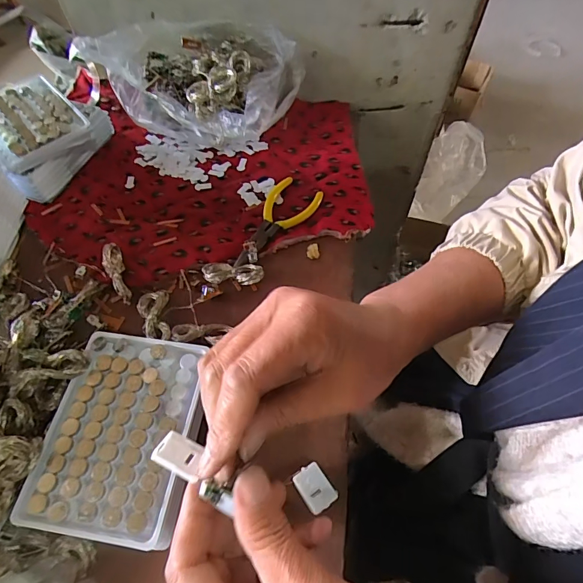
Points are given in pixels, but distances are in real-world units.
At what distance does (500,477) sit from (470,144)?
1047 millimetres

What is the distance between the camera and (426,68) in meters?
0.455

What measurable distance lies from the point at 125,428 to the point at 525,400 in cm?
24.2

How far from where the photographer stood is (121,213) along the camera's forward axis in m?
0.400

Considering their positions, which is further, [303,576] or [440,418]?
[440,418]

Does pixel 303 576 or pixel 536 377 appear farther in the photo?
pixel 536 377

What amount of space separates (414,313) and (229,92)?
1.015 feet

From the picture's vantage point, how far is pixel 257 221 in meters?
0.397

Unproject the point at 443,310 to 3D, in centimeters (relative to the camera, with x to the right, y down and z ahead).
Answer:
(10.1, 1.3, 26.7)

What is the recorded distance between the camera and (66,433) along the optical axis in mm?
266

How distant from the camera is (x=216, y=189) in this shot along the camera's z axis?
417 millimetres

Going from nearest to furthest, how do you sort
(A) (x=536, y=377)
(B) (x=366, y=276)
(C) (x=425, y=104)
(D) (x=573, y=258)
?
(A) (x=536, y=377) < (D) (x=573, y=258) < (C) (x=425, y=104) < (B) (x=366, y=276)

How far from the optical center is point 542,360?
0.644ft

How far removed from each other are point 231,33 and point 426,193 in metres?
0.809

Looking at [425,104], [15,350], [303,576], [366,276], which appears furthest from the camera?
[366,276]

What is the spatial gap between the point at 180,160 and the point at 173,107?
54 millimetres

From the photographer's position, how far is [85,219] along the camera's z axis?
0.396m

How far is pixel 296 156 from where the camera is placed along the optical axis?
0.445m

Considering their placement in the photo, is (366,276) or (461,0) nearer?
(461,0)

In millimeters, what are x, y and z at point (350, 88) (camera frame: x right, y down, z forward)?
(71, -243, 479)

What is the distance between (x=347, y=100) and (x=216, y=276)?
0.297 m

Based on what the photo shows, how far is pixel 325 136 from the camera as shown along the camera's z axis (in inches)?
18.13

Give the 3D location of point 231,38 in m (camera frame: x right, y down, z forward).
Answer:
(-0.064, -0.270, 0.427)
